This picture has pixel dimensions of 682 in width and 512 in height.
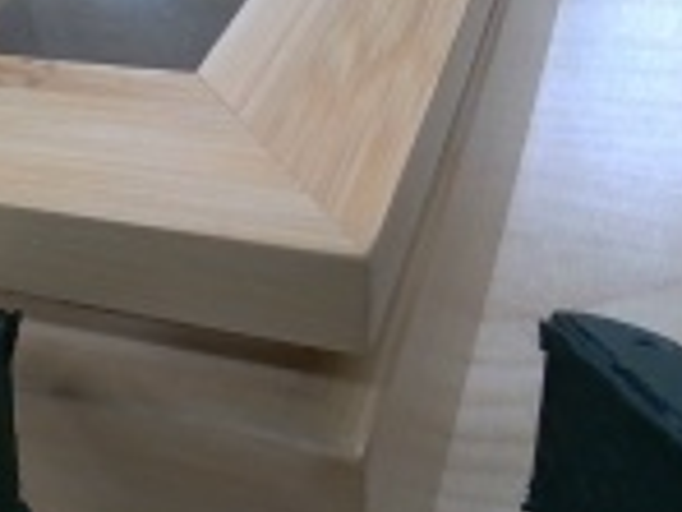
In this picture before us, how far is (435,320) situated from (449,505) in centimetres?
5.7

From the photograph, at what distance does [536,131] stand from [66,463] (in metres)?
0.172

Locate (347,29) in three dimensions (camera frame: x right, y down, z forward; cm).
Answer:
(0.0, -2.2, 10.3)

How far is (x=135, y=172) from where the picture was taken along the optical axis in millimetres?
85

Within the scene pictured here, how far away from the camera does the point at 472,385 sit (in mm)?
197

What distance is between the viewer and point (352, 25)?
0.103 meters

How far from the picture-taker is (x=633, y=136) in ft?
0.817

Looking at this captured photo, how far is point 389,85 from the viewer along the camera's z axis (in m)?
0.095

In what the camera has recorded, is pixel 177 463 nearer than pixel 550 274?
Yes

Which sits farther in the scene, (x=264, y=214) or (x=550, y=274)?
(x=550, y=274)

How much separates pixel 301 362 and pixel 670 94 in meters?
0.192

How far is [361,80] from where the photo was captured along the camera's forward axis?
0.312ft

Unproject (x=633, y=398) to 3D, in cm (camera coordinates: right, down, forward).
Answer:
(2.3, 1.2, 8.5)

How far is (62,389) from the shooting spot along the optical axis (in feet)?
0.311

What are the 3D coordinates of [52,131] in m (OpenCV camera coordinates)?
(-0.027, -0.011, 0.090)

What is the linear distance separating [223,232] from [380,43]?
3.1cm

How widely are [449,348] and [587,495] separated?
7.4 centimetres

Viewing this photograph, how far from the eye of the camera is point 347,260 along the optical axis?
3.03 inches

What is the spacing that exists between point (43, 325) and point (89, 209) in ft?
0.057

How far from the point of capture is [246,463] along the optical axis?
0.305ft
